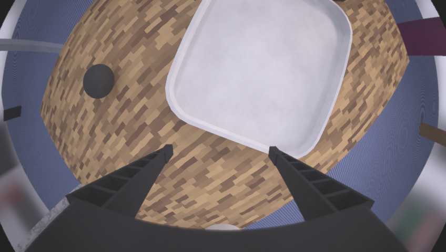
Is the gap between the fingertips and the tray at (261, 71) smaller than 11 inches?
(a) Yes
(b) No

a

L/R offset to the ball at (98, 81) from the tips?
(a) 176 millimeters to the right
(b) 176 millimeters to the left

b

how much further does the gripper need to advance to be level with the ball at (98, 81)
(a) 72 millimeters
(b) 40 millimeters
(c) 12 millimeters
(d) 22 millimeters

d

